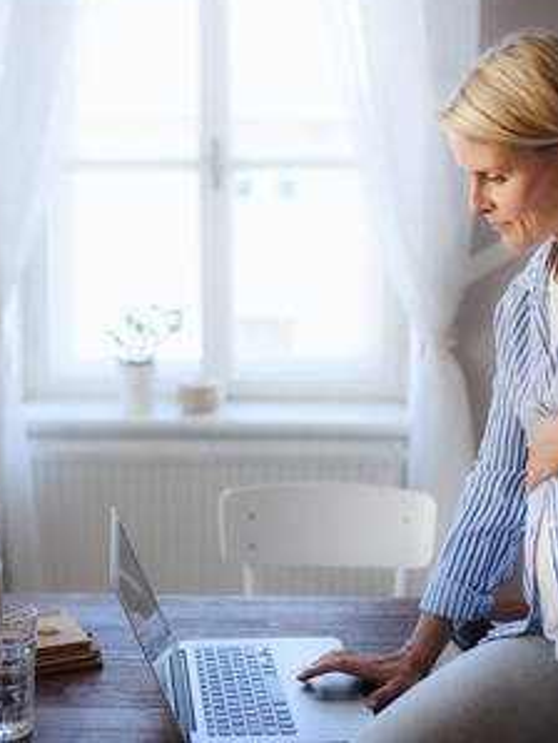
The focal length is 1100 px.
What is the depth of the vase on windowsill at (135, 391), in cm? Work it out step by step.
Opposite edges: (136, 362), (138, 415)
Real span ≈ 15.1 cm
Apparent span = √((138 - 136)² + (415 - 362)²) = 53 px
Distance = focal length × real span / apparent span = 1100 × 15.1 / 53 = 313.4 cm
